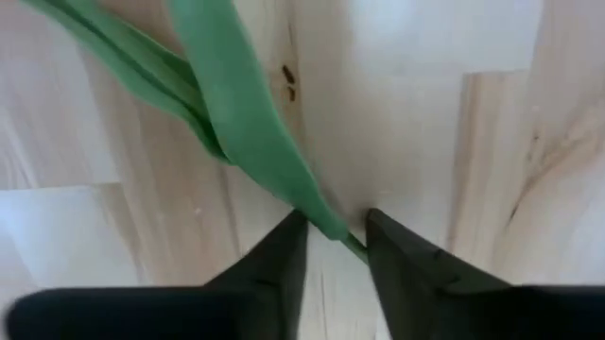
### If the arm picks up the broad leaf @ column 236, row 112 and sets it down on the thin green stem @ column 352, row 243, is its sideways motion in the image leftward?
No.

### If a waterline drawn on the image rose steadily from its bottom edge, which of the thin green stem @ column 352, row 243 or the broad leaf @ column 236, row 112 would it reach first?
The thin green stem.

### Would a hand coming straight in from the right edge of the frame pass the thin green stem @ column 352, row 243's horizontal position before reaching the broad leaf @ column 236, row 112's?
Yes.

